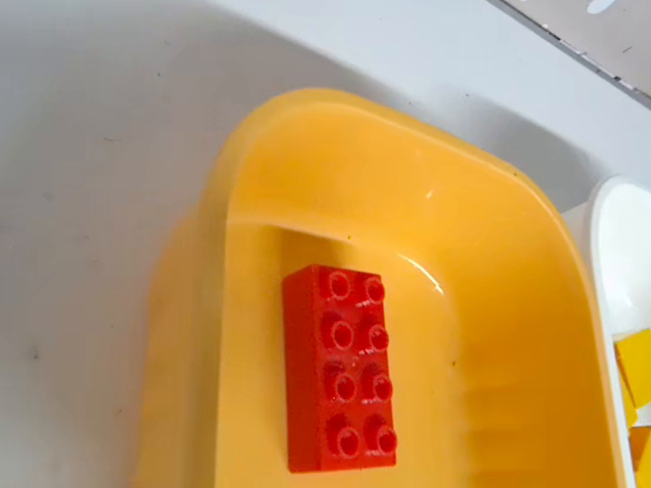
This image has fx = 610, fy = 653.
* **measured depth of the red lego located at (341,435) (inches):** 7.5
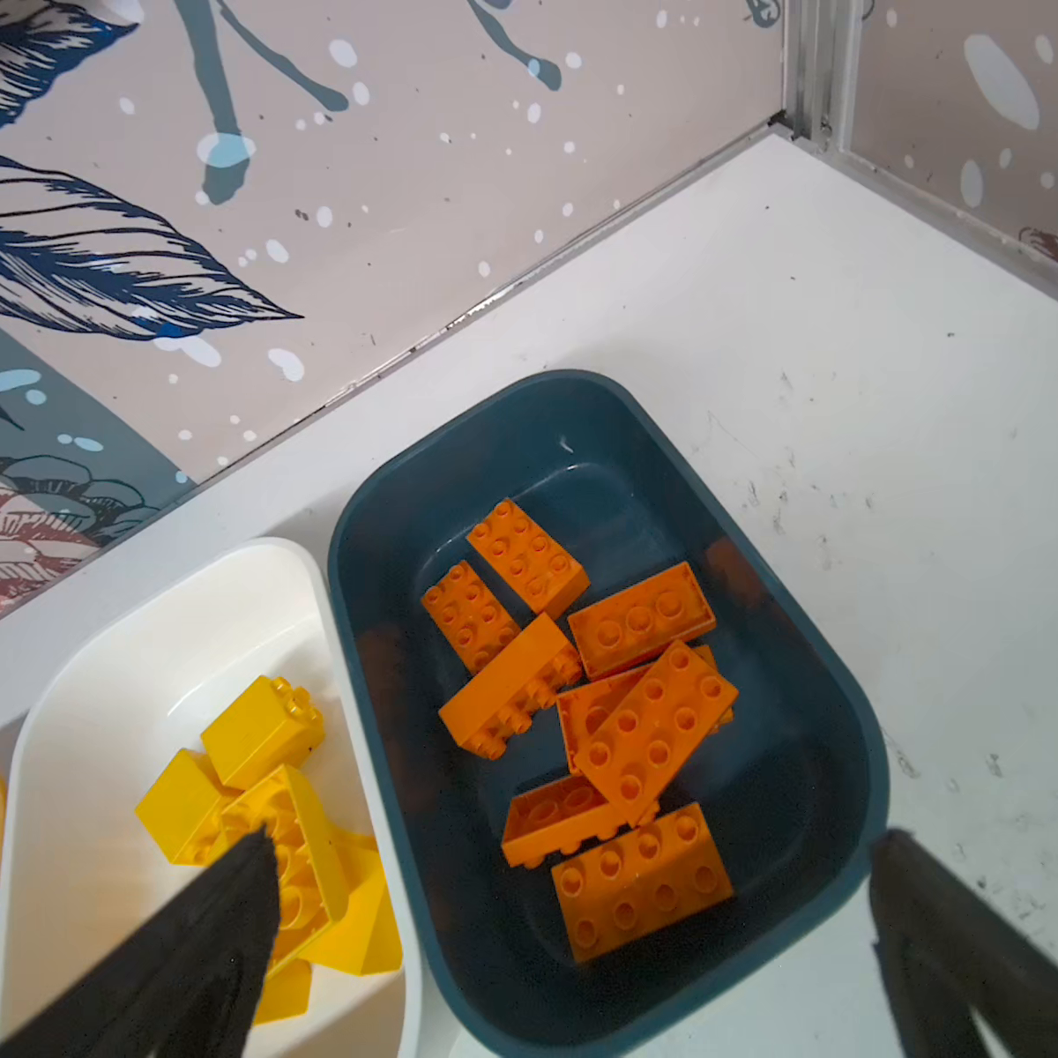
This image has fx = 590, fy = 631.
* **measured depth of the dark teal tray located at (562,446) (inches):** 13.0
